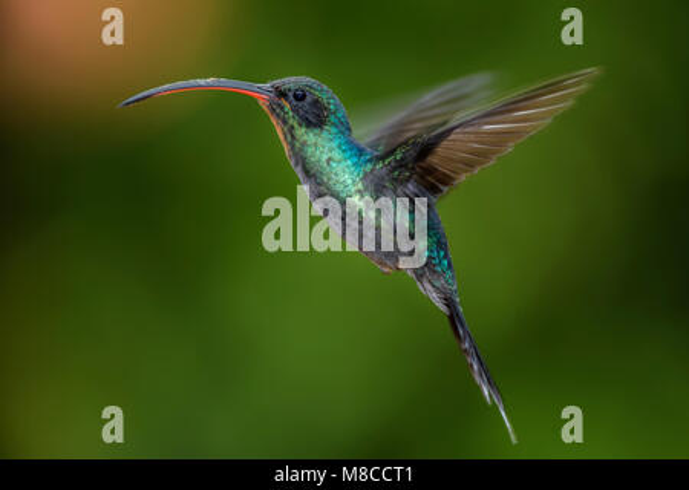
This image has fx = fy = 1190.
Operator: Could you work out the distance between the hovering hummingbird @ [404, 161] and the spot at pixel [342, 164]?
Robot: approx 0.8 inches
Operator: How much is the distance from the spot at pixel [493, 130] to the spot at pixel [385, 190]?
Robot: Roughly 1.3 inches in a straight line.
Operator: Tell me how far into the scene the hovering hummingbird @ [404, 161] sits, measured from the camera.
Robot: Maybe 12.5 inches.
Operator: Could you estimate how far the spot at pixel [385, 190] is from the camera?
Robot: 12.4 inches, roughly.
